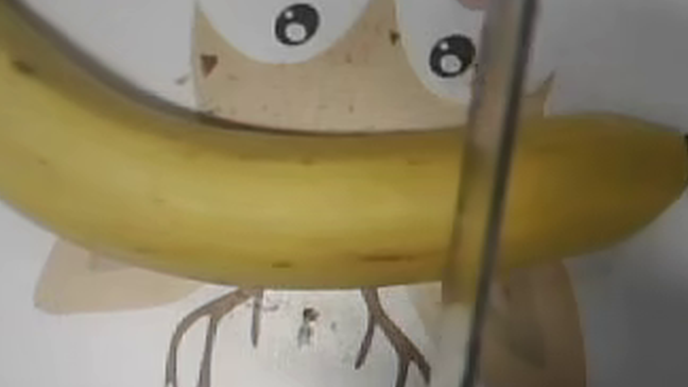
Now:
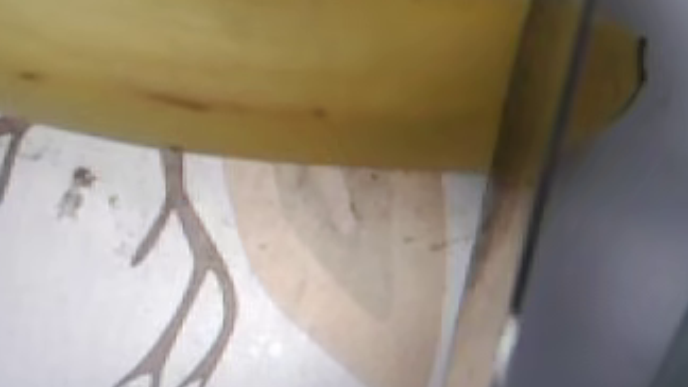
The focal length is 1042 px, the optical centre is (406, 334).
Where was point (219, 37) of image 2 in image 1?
[400, 210]
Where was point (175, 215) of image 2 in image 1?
[379, 327]
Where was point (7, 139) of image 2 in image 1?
[252, 301]
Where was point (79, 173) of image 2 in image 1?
[306, 313]
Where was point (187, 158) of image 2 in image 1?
[380, 288]
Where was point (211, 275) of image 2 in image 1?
[413, 364]
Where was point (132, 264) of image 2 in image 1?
[356, 368]
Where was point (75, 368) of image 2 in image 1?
out of view
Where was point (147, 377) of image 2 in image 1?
out of view
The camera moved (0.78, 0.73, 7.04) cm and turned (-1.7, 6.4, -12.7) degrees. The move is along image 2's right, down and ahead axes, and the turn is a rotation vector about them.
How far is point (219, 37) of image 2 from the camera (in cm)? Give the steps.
Match in image 1: (400, 210)
Lens distortion: small
With the camera's turn undone = (400, 210) rotated by (1.7, -6.4, 12.7) degrees = (315, 167)
Parallax in y = 167 - 37 = 130 px
Pixels from centre = 167 - 334 = -167 px
Depth = (focal length * move down - pixels from centre * move ahead) / parallax = (1042 * 0.73 - (-167) * 7.04) / 130 = (760.66 - (-1175.68)) / 130 = 1936.34 / 130 = 14.9 cm
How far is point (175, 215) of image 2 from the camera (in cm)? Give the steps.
Match in image 1: (379, 327)
Lens distortion: small
With the camera's turn undone = (379, 327) rotated by (1.7, -6.4, 12.7) degrees = (268, 277)
Parallax in x = 268 - 175 = 93 px
Pixels from centre = 268 - 406 = -138 px
Depth = (focal length * move right - pixels from centre * move ahead) / parallax = (1042 * 0.78 - (-138) * 7.04) / 93 = (812.76 - (-971.52)) / 93 = 1784.28 / 93 = 19.2 cm
